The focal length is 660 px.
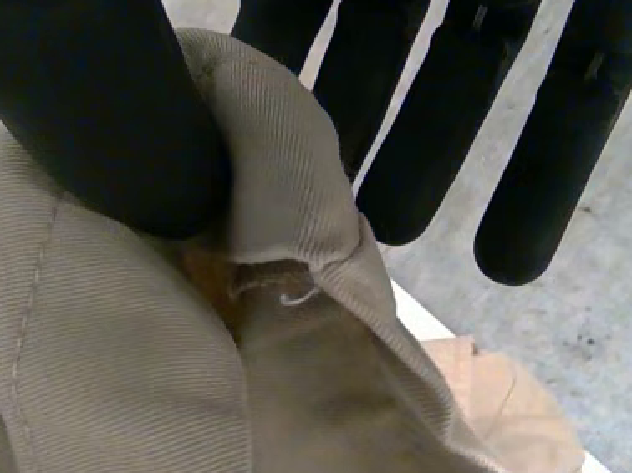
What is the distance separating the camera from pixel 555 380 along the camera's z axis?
1.974ft

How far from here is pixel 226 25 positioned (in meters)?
0.795

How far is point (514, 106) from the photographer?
62.8 cm

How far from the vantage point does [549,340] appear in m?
0.606

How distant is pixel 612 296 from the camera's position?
58.2 cm

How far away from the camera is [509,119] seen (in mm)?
630

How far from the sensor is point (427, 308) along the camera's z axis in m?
0.663

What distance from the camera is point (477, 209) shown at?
2.106 feet
